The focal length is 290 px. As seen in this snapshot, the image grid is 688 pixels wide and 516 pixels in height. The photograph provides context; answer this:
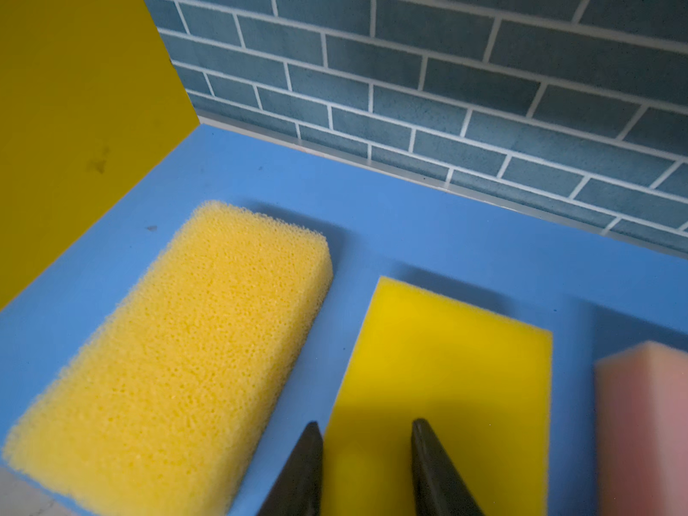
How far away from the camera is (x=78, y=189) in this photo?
0.566ft

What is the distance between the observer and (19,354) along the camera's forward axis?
14.3 centimetres

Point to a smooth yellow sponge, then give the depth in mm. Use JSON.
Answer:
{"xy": [448, 357], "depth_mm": 100}

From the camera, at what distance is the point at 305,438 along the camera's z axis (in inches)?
3.30

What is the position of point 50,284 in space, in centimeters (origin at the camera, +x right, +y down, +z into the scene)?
(-15.3, 1.3, 16.3)

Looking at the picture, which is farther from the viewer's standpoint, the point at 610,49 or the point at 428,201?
the point at 610,49

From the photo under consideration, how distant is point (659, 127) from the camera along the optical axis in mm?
269

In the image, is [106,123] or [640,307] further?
[106,123]

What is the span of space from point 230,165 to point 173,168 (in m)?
0.039

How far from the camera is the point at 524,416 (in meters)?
0.089

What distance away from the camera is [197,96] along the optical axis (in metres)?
0.527

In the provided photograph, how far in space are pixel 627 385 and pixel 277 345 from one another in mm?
136

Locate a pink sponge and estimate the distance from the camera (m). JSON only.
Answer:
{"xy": [680, 425], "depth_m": 0.087}

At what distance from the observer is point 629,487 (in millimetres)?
89

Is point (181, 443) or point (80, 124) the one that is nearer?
point (181, 443)

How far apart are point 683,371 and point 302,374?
146 millimetres

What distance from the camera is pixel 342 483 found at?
0.270 feet

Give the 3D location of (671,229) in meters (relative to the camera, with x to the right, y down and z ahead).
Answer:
(0.400, -0.033, 0.328)

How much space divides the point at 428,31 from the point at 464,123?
0.333 ft
